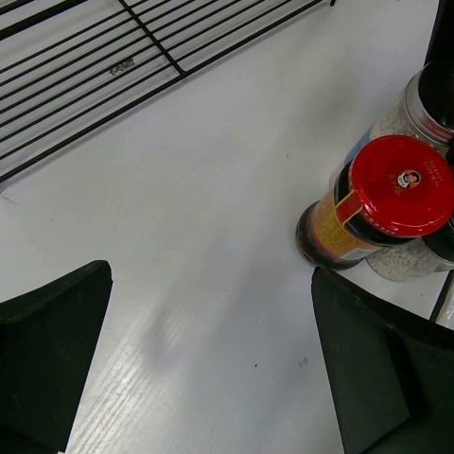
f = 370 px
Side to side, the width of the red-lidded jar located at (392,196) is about 57 mm.
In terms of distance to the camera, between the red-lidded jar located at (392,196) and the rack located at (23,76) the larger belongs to the rack.
